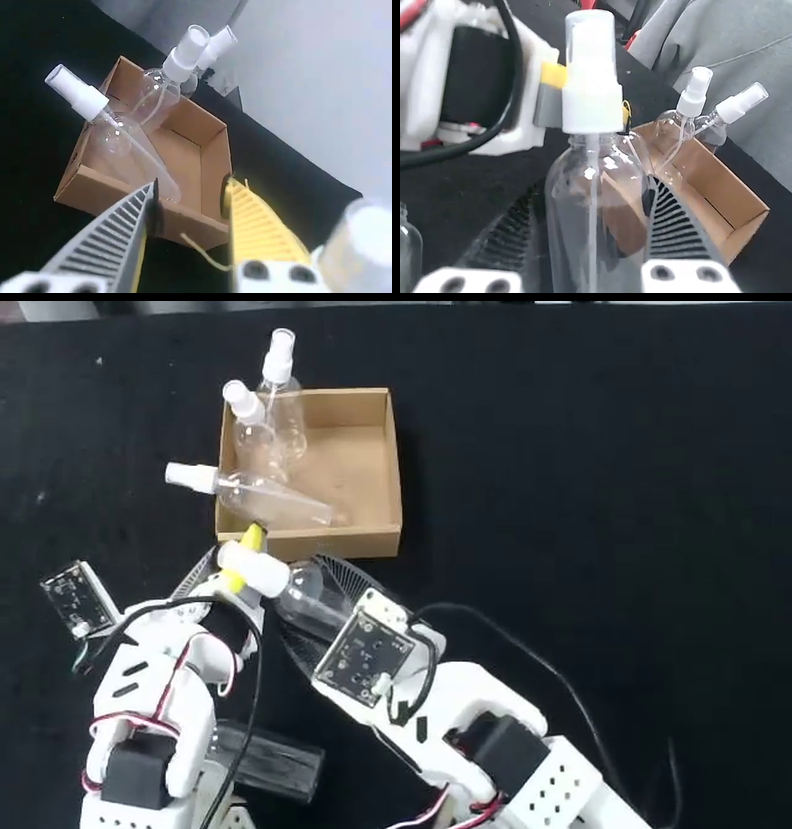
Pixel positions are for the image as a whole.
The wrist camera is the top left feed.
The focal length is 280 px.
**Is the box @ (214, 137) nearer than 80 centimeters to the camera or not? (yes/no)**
Yes.

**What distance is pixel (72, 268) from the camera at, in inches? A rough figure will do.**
Approximately 3 inches.

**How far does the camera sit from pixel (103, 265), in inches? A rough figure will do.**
Approximately 3 inches.

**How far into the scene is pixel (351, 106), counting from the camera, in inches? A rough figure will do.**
Approximately 33 inches.

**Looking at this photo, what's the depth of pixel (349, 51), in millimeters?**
Approximately 879 millimeters.

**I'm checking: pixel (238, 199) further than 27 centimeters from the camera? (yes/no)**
No.

